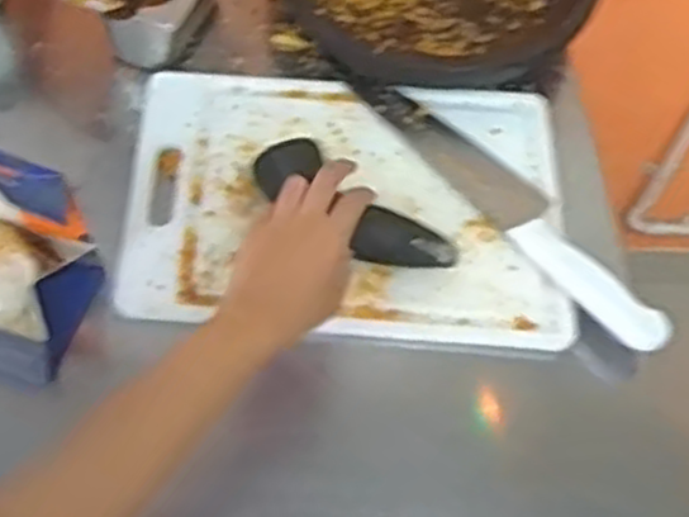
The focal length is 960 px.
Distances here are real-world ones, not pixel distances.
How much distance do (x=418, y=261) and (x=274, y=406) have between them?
194mm

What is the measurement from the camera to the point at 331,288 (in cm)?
62.0

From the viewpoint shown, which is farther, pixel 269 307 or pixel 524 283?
pixel 524 283

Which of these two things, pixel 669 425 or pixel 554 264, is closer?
pixel 554 264

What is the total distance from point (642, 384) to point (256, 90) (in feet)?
4.397

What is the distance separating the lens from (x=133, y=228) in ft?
2.467

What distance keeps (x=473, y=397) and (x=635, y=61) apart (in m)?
0.858

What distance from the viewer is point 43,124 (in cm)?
84.6

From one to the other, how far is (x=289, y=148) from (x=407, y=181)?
4.52 inches

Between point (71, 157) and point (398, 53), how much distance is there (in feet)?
0.979

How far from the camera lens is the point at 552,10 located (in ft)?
2.885

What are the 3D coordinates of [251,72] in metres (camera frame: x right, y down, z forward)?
(-0.086, -0.172, 0.884)

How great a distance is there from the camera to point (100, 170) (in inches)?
32.08

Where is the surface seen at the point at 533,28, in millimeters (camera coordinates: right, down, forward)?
(165, -203, 875)

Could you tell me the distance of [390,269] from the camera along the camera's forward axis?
0.770 metres

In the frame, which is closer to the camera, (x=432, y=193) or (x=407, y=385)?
(x=432, y=193)

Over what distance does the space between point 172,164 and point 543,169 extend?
0.306 meters

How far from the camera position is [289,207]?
640 mm

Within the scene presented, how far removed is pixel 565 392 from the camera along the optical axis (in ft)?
6.425

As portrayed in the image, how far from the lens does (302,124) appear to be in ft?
2.726

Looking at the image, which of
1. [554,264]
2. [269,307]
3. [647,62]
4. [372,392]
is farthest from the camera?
[372,392]

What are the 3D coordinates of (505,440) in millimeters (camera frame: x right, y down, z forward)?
(313, 358, 1972)

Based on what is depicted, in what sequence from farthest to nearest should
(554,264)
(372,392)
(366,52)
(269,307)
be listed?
(372,392) > (366,52) > (554,264) > (269,307)
